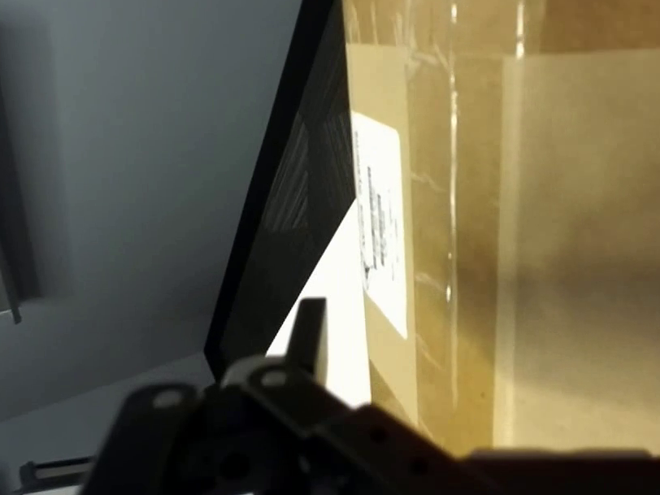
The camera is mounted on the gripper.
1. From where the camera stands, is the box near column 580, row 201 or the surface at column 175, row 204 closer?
the box near column 580, row 201
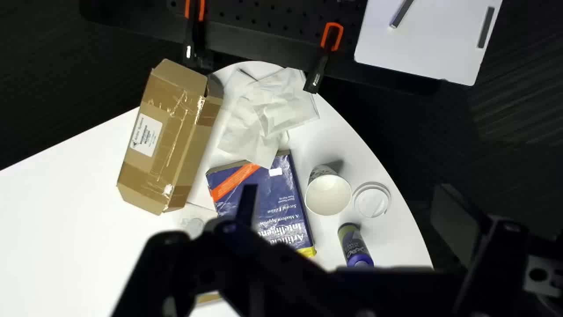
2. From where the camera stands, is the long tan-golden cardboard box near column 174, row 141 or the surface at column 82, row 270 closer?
the long tan-golden cardboard box near column 174, row 141
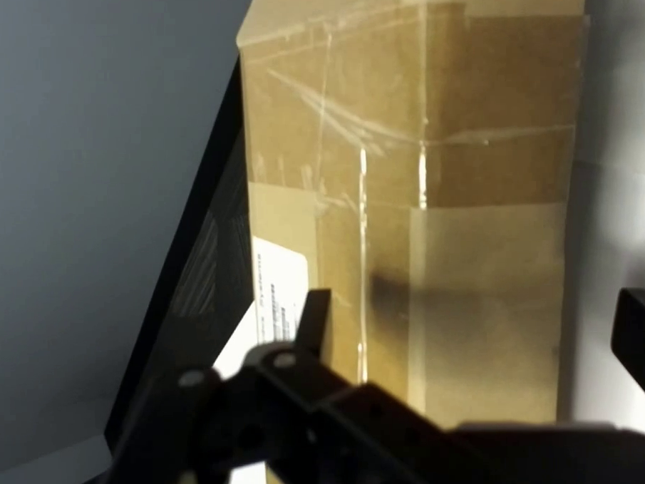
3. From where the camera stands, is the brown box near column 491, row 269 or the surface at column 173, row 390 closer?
the surface at column 173, row 390
